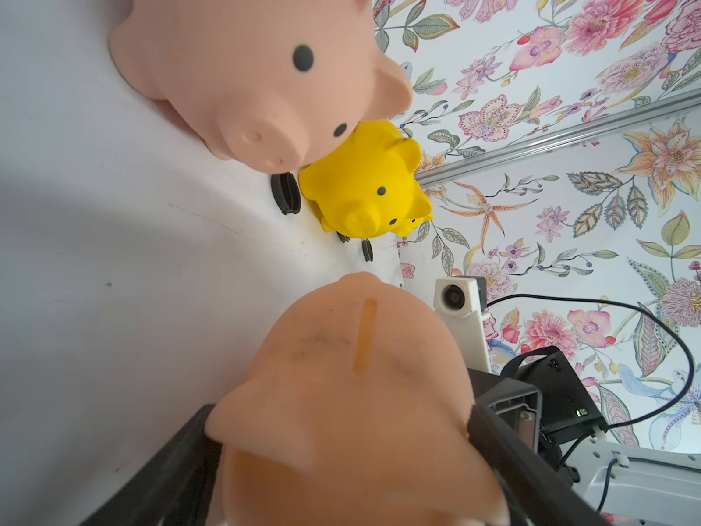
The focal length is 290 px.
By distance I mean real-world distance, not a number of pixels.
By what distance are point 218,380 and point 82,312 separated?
0.063 metres

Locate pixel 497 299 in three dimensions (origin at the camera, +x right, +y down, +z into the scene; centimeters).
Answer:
(39.8, 9.1, 80.4)

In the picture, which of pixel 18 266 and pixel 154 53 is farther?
pixel 154 53

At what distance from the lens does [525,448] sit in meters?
0.076

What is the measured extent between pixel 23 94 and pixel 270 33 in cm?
7.5

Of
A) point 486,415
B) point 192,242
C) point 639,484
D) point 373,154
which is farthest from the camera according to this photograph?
point 639,484

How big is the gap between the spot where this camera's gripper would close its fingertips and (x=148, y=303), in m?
0.084

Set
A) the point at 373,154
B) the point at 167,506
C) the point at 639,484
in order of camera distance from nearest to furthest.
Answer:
the point at 167,506 < the point at 373,154 < the point at 639,484

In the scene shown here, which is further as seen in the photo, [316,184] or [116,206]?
[316,184]

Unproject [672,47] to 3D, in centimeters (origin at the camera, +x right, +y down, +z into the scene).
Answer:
(66.5, -41.6, 60.7)

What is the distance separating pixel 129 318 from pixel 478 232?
2.876 feet

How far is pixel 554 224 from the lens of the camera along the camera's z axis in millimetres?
795

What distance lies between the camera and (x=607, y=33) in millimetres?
557

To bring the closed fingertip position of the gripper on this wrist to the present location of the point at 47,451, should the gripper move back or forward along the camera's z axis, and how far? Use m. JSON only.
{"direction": "back", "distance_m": 0.019}

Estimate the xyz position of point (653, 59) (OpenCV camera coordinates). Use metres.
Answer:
(0.649, -0.407, 0.628)

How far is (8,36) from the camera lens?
0.084 metres

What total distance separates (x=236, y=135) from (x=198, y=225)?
0.173 ft

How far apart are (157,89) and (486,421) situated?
16.6 cm

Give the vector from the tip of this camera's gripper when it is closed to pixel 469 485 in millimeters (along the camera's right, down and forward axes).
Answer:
(30, 1, -24)

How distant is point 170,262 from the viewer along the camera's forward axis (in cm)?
12.3

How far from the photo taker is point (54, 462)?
7.8cm

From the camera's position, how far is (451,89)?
63.8 cm

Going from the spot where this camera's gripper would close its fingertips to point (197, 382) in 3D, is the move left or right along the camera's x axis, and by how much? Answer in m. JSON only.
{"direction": "left", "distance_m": 0.064}

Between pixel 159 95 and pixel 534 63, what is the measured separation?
2.408 ft

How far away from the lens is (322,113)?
118mm

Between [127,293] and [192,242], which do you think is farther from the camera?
[192,242]

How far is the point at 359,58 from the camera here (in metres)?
0.114
